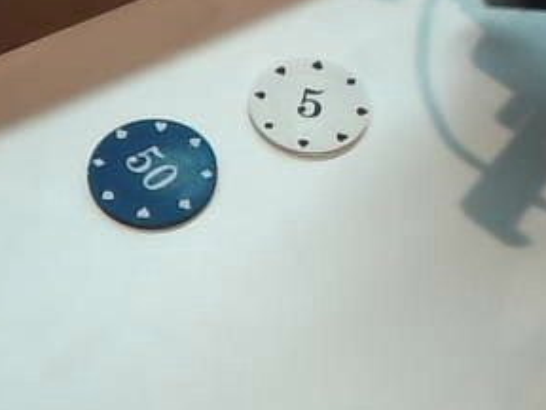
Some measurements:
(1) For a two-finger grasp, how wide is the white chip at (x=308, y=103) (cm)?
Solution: Approximately 3.8cm.
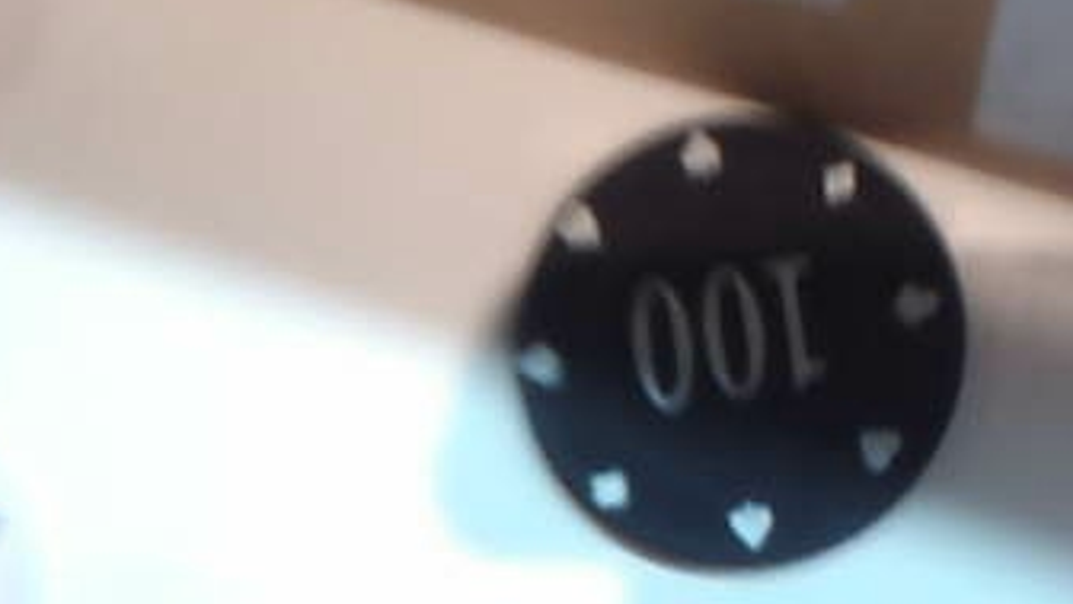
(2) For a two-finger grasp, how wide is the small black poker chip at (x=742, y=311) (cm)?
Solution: Approximately 3.8cm.
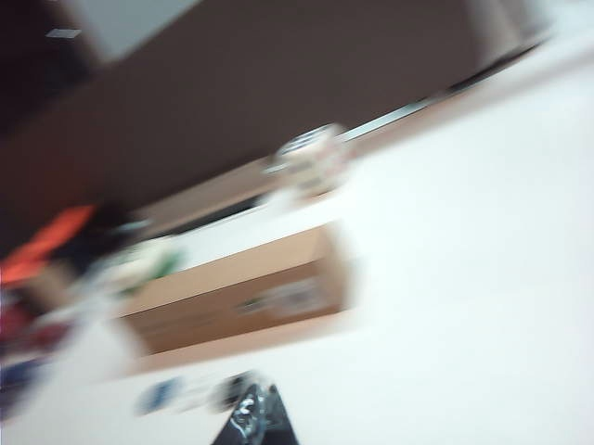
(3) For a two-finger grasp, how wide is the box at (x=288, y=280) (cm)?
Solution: Approximately 8.8cm.
